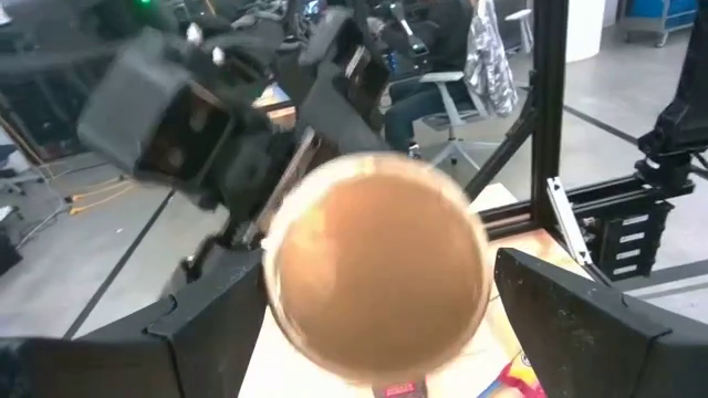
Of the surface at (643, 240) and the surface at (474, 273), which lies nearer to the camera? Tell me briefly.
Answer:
It looks like the surface at (474, 273) is nearer.
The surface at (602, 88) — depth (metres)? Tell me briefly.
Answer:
Around 3.23m.
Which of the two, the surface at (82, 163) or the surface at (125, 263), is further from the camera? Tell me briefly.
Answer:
The surface at (82, 163), by depth.
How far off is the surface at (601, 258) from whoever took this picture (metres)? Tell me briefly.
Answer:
Depth: 0.71m.
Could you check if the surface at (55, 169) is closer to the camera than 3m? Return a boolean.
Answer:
false
